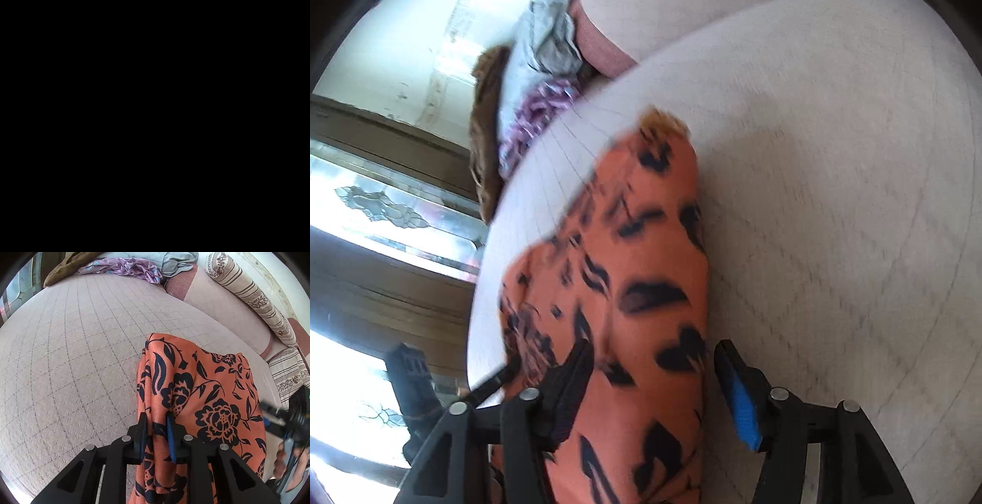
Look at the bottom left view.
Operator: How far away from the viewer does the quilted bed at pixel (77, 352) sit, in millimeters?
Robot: Around 180 mm.
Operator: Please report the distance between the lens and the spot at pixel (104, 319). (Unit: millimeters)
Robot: It's about 241 mm away.
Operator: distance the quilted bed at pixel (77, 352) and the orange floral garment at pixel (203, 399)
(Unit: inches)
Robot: Around 8.7 in, point to point.
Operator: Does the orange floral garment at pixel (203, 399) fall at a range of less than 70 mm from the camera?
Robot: No
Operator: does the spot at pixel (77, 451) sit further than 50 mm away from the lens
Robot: Yes
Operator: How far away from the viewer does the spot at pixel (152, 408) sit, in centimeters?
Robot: 11.6 cm, roughly.
